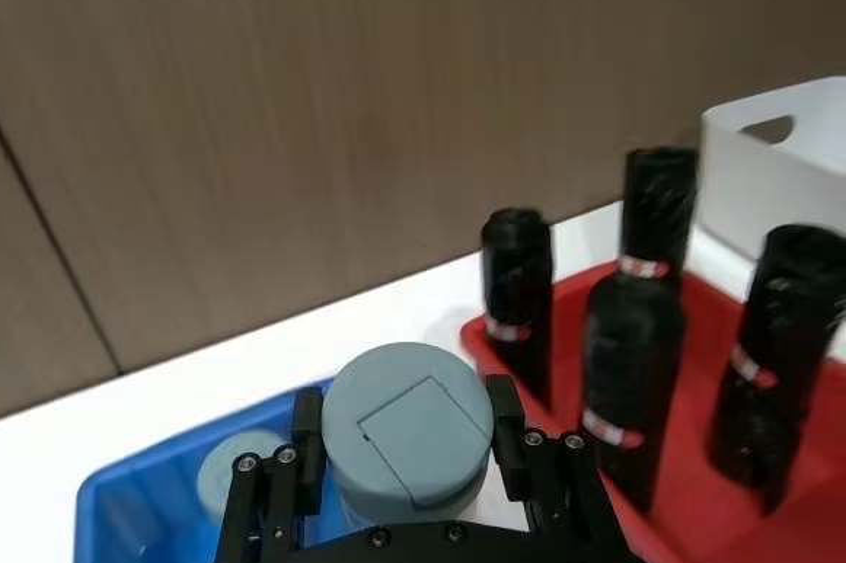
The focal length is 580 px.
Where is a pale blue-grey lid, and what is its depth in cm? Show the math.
Pixel: (406, 416)
Opposite edges: (323, 433), (491, 433)
Apparent size = 491 - 323 = 168 px
Real size ≈ 4.8 cm
Depth = focal length × real size / apparent size = 580 × 4.8 / 168 = 16.6 cm
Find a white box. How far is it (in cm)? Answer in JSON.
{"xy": [760, 186], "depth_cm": 48.6}
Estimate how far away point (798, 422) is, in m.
0.300
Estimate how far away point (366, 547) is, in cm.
13.3
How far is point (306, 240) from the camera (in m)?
0.507
